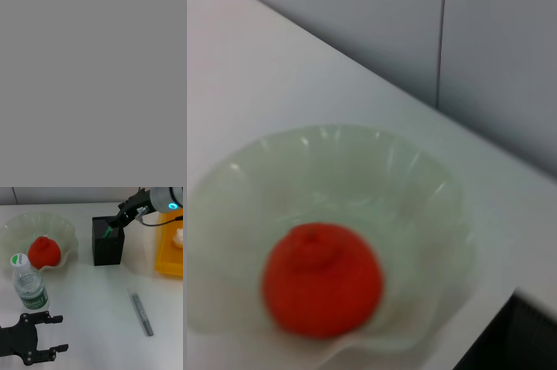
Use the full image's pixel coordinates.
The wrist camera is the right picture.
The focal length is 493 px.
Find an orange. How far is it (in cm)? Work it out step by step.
Pixel: (323, 281)
Opposite edges: (265, 269), (381, 294)
Apparent size = sqrt((381 - 265)^2 + (294 - 269)^2) = 119 px
Real size: about 8.3 cm
Depth = focal length * real size / apparent size = 493 * 8.3 / 119 = 34.4 cm
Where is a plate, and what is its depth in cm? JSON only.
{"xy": [408, 183], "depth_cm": 42.2}
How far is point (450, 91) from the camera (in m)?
0.545
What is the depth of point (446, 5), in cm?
47.2
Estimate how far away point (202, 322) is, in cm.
32.9
